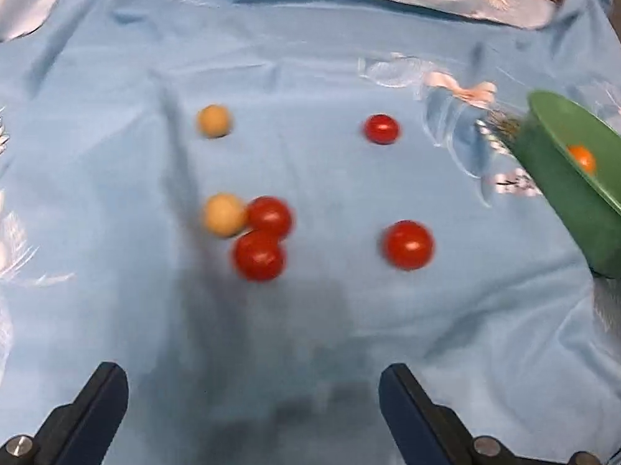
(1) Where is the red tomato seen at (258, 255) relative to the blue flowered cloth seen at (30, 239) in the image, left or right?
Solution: Right
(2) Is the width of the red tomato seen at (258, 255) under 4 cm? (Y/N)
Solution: Y
